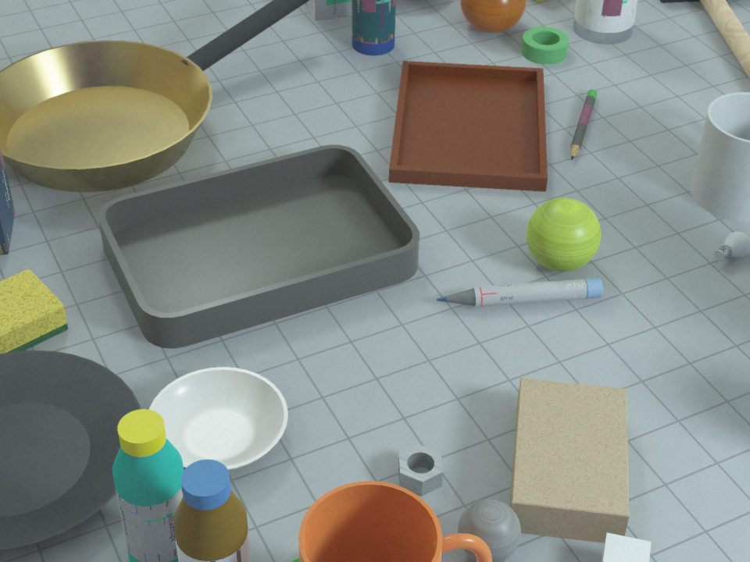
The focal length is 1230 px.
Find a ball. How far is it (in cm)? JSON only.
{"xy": [563, 234], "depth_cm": 107.9}
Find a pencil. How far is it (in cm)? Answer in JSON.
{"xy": [583, 122], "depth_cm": 129.2}
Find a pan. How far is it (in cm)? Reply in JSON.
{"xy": [112, 107], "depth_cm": 131.5}
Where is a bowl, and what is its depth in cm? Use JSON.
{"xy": [222, 416], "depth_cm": 97.9}
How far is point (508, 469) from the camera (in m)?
0.946
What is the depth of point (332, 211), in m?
1.184
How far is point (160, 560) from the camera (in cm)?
85.6
